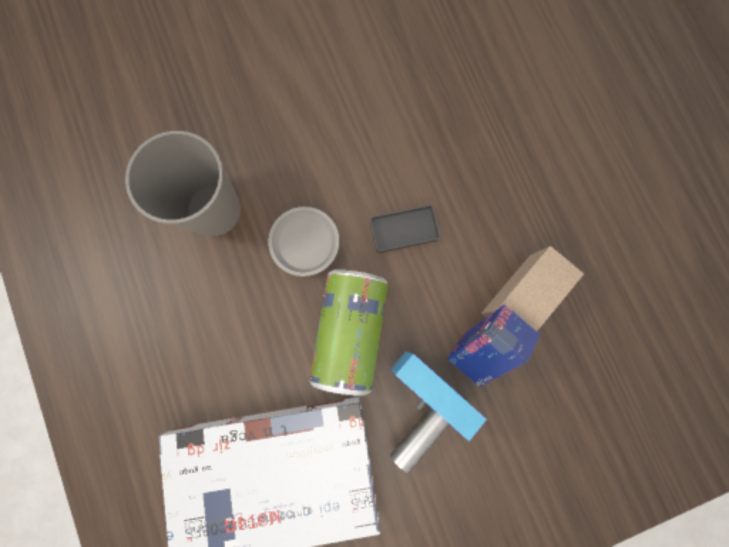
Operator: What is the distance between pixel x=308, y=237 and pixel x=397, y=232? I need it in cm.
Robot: 10.6 cm
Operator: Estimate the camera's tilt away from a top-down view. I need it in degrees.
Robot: 8°
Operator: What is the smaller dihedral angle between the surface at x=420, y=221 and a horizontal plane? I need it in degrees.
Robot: 0°
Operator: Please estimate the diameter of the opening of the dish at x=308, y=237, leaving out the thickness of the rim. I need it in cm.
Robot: 7.3 cm
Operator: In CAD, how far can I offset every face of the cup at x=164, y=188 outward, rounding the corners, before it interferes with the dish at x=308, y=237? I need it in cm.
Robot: 4.3 cm
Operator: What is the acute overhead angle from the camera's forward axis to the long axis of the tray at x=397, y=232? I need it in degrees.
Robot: 75°
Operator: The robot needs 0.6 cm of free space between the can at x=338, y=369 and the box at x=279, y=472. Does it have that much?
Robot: yes
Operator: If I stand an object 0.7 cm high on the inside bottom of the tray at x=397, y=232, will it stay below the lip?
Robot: yes
